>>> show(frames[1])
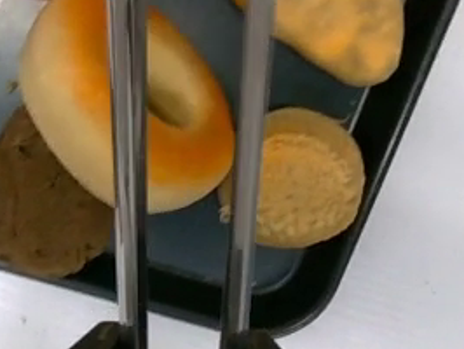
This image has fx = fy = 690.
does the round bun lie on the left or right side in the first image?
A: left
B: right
A
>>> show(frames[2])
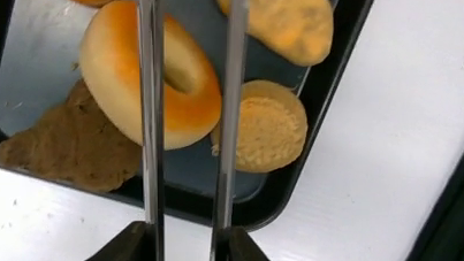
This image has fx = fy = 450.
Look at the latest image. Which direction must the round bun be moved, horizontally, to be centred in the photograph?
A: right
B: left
A
